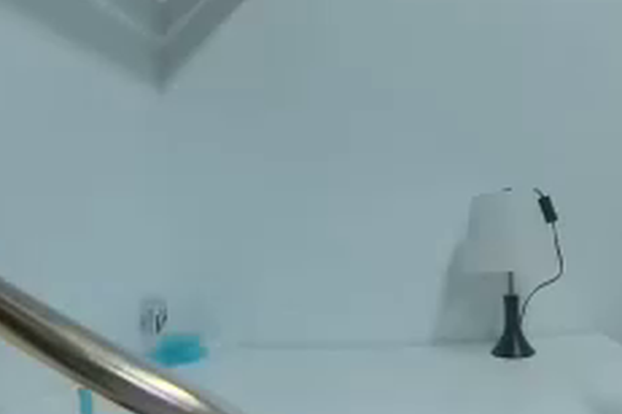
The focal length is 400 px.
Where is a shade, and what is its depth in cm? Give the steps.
Pixel: (507, 227)
Endpoints: (469, 229), (542, 229)
Size in the image = 542 − 469 = 73 px
Physical size ≈ 15.3 cm
Distance from the camera = focal length × physical size ÷ size in the image = 400 × 15.3 ÷ 73 = 83.8 cm
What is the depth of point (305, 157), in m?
1.102
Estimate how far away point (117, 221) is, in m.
1.013
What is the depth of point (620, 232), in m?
0.889
